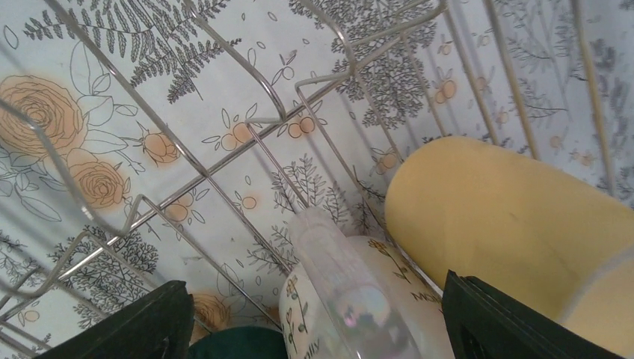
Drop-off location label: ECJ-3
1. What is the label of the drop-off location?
The drop-off location label is ECJ-3.
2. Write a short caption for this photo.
Gripper near mugs and a wire rack
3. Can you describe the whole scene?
A metal wire rack stands over a white surface printed with black leaf drawings and orange flowers. A plain yellow cup-shaped item lies on the right, with a white flower-patterned one beside it and part of something dark green at the bottom. Two dark gripper fingers reach in from the bottom edge.
4. The glossy white flower-printed mug at pixel <301, 308> to the orange-yellow mug at pixel <508, 217>, how far?
About 0.102 meters.
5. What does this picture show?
It shows a close, tilted view of a yellow mug-like item and a white flower-printed one beside a metal wire rack, with dark gripper fingers at the bottom edge.
6. As seen in the photo, which lies farther from the camera: the spot at pixel <558, 167> or the glossy white flower-printed mug at pixel <301, 308>?
The spot at pixel <558, 167>.
7. What distance is the spot at pixel <1, 129> from the camera at?
About 0.154 meters.
